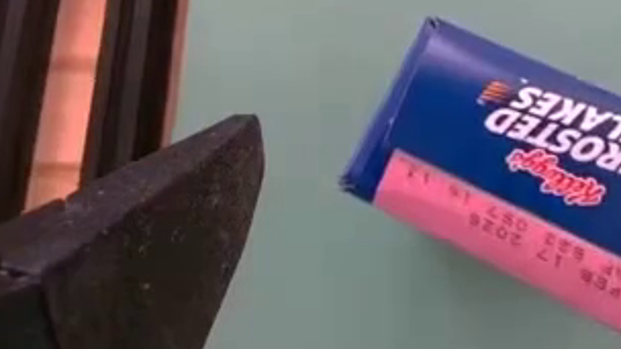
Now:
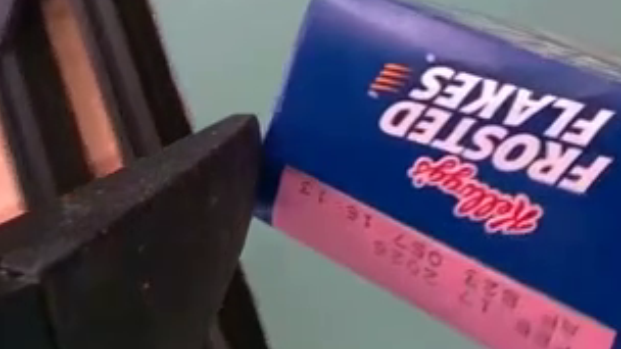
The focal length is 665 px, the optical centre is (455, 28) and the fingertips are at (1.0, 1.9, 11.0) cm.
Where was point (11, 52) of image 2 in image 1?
out of view
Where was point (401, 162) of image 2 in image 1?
[500, 152]
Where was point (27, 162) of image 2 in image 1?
out of view
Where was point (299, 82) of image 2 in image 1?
[416, 88]
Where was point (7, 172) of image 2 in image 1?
out of view
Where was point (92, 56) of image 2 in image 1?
out of view
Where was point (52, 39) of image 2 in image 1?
out of view
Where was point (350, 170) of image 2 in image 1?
[456, 157]
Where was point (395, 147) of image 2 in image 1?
[496, 141]
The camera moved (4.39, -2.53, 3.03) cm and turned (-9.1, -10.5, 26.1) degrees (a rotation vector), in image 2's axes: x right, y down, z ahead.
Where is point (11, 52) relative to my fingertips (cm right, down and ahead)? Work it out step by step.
Same point in image 1: out of view, so can't triangulate
Estimated depth ~ 25.7 cm
Right of the camera ~ -17.4 cm
Down from the camera ~ 0.9 cm
Offset = (right, down, depth) - fingertips = (-17.4, 0.9, 25.7) - (1.0, 1.9, 11.0) = (-18.4, -1.0, 14.7) cm
Would closing now pinch that exact spot? no
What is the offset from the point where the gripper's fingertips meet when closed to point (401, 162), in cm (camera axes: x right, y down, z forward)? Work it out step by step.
Same point in image 1: (500, 152)
Lens distortion: small
Without the rotation = (500, 152) rotated by (9.1, 10.5, -26.1) degrees = (648, -10)
Shift in x = 648 - 401 = 247 px
Pixels from centre = 648 - 455 = 193 px
Depth = (focal length * move right - pixels from centre * move ahead) / shift = (665 * 4.39 - 193 * 3.03) / 247 = (2919.35 - 584.79) / 247 = 2334.56 / 247 = 9.5 cm
Right of the camera = (x - centre x) * depth / focal length = (401 - 455) * 9.5 / 665 = -0.8 cm
Down from the camera = (y - centre y) * depth / focal length = (162 - 28) * 9.5 / 665 = 1.9 cm
Offset = (right, down, depth) - fingertips = (-0.8, 1.9, 9.5) - (1.0, 1.9, 11.0) = (-1.8, 0.0, -1.5) cm
Would closing now pinch that exact spot? yes
